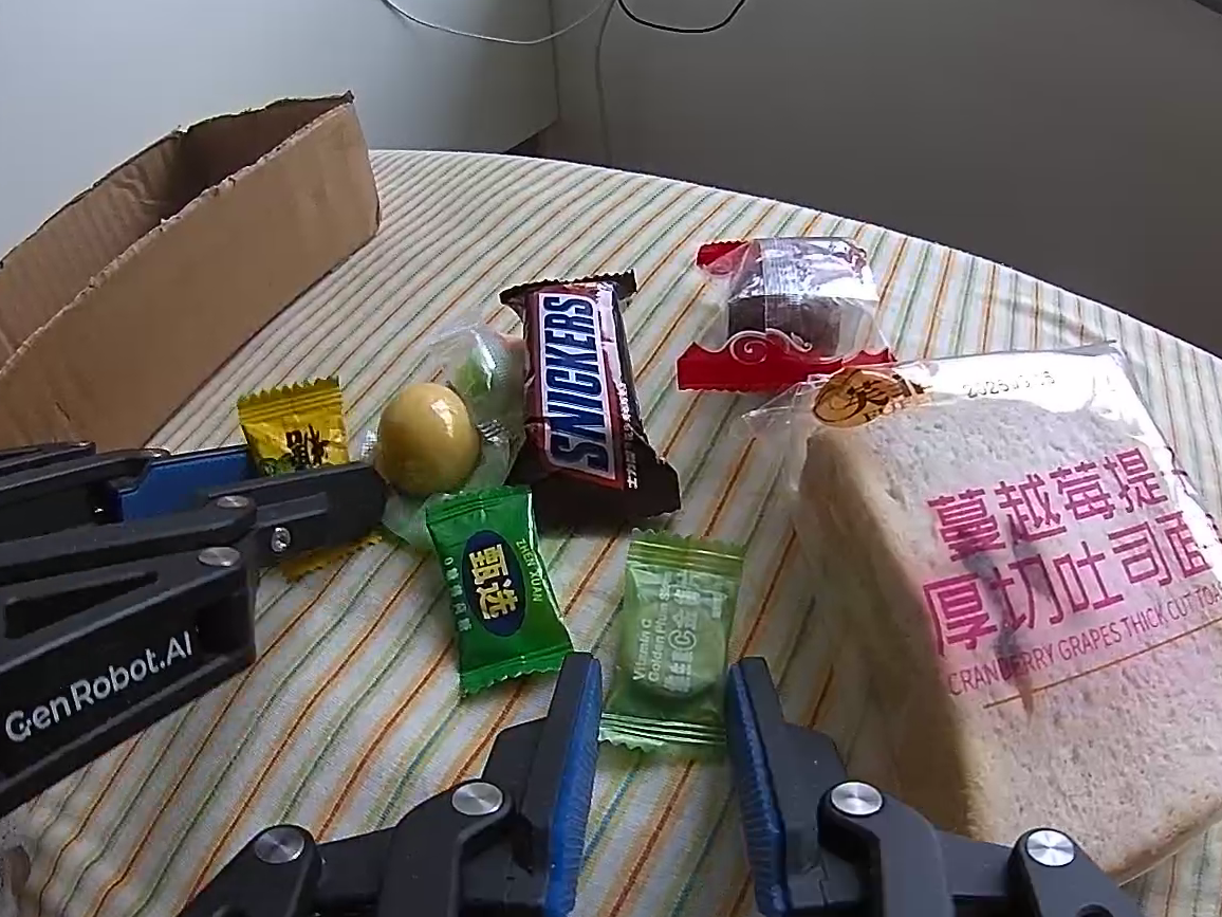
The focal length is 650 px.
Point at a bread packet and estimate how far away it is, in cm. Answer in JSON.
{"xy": [1032, 604], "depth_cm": 9.3}
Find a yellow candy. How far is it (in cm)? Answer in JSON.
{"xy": [296, 428], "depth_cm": 13.3}
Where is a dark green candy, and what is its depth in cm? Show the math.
Position in the image: (499, 587)
Edges: (450, 596), (547, 575)
Size in the image = √((547 − 450)² + (596 − 575)²) = 99 px
True size ≈ 2.1 cm
Distance from the camera = focal length × true size ÷ size in the image = 650 × 2.1 ÷ 99 = 13.8 cm
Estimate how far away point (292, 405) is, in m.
0.133
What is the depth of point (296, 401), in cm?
13.4
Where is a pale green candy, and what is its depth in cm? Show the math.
Position in the image: (676, 652)
Edges: (618, 637), (728, 654)
Size in the image = √((728 − 618)² + (654 − 637)²) = 111 px
True size ≈ 2.2 cm
Distance from the camera = focal length × true size ÷ size in the image = 650 × 2.2 ÷ 111 = 12.9 cm
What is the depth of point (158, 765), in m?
0.107
